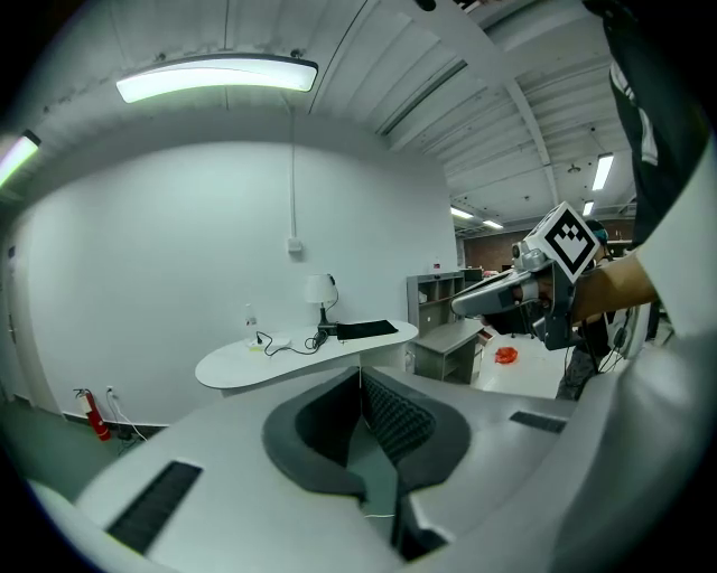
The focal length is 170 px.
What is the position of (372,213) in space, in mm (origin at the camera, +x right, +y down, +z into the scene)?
(119, -647, 1416)

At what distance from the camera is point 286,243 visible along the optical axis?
1105 millimetres

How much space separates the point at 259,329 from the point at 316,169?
1281 millimetres

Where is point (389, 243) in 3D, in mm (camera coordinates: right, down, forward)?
(278, -395, 1508)

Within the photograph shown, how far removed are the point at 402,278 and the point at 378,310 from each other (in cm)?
40.9

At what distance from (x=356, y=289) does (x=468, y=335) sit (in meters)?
1.239

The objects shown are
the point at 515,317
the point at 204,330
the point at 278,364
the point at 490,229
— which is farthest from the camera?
the point at 490,229

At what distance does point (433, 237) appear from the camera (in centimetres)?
180.1

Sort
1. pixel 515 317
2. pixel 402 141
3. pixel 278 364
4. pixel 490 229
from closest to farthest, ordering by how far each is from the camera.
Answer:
pixel 515 317
pixel 278 364
pixel 402 141
pixel 490 229

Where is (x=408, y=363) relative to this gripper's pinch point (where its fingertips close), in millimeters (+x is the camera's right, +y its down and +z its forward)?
(448, 660, 1340)

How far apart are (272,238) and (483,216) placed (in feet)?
17.033

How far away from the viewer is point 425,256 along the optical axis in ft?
5.704

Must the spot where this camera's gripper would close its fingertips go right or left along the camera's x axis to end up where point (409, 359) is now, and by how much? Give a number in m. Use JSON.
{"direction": "right", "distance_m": 0.454}

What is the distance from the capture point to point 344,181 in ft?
4.213

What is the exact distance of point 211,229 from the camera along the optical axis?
86.3 cm

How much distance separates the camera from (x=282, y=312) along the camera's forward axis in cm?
110.5

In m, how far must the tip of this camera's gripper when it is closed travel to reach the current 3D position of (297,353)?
0.766

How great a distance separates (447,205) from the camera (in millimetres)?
1954

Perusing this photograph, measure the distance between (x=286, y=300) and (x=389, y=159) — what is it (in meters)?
1.690

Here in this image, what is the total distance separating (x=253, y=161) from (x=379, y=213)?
110.3 centimetres

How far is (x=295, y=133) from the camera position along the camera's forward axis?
1065mm

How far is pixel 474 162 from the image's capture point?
1.873m

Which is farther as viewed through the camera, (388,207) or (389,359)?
(388,207)

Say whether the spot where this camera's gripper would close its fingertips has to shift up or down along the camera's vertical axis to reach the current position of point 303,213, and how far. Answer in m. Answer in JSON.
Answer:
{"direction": "up", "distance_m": 0.590}

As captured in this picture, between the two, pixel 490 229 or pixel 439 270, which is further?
pixel 490 229

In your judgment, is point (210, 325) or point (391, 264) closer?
point (210, 325)

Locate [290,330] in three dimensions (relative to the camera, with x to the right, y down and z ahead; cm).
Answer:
(-47.0, 30.7, 109.7)
